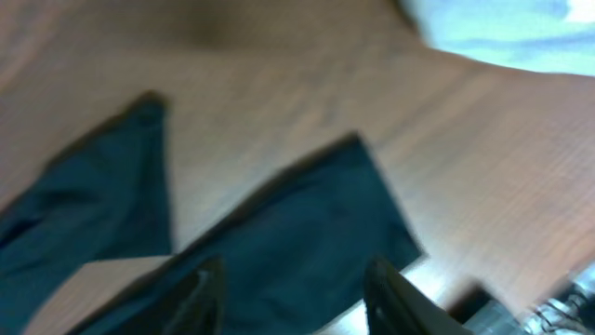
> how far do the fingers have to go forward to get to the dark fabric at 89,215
about 0.118m
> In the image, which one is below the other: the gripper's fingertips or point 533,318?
point 533,318
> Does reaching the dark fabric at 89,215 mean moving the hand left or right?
left
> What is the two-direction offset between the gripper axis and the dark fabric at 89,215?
left: 0.156m / down: 0.057m
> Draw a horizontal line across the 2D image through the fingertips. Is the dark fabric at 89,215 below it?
no
